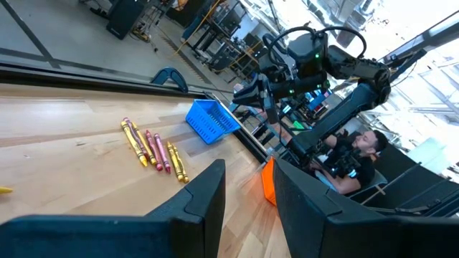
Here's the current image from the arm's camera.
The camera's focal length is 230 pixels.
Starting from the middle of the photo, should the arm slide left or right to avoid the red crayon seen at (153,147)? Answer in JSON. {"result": "right"}
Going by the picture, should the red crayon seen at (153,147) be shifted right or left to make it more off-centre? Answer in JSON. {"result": "left"}
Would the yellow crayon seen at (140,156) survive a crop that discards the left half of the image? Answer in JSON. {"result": "no"}
